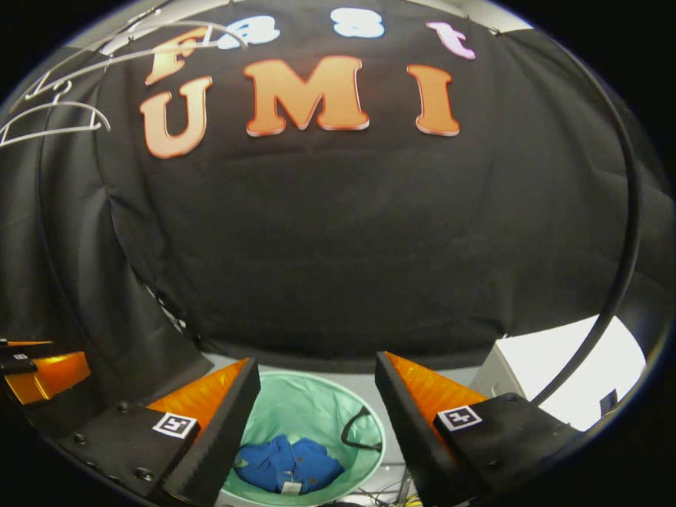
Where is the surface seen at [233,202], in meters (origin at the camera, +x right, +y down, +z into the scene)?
(-0.359, -0.204, 0.786)

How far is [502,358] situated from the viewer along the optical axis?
1.377ft

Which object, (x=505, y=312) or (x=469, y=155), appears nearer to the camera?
(x=469, y=155)

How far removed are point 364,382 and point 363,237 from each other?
3.050 feet

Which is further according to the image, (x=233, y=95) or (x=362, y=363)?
(x=362, y=363)

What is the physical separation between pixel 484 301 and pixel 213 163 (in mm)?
1279

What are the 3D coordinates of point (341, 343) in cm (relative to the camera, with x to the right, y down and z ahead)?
(2.5, 49.0, 111.9)

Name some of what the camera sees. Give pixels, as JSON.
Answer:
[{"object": "hangers", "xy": [54, 121]}, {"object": "black hoop pole", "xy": [633, 229]}, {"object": "hamper", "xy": [308, 409]}]

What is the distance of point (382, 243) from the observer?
0.864m

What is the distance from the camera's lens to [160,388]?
0.821 meters

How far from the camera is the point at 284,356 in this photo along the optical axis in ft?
4.016

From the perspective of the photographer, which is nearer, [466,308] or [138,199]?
[138,199]

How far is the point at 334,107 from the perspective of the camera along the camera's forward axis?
2.134 feet

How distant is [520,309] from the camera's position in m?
1.006

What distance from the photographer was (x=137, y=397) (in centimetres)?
71.9

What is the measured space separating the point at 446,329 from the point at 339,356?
21.89 inches

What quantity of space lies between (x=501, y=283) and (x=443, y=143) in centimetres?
72.0

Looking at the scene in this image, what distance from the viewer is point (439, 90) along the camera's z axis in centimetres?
62.2
